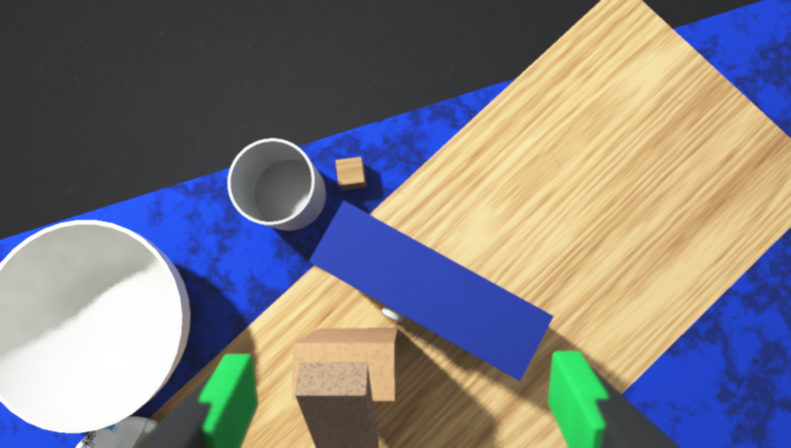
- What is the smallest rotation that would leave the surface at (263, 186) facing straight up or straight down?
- 0°
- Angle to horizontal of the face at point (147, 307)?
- 0°
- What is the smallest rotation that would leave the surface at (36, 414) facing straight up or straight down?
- 83°
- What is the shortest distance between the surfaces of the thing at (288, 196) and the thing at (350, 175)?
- 0.6 inches
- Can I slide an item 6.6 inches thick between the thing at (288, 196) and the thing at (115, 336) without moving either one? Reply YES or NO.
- NO
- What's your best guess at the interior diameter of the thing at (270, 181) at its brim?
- 3.0 inches
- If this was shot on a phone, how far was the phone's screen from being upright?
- 83°
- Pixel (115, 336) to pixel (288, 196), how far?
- 9.0 inches
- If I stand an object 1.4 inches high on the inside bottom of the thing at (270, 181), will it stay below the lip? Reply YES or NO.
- YES
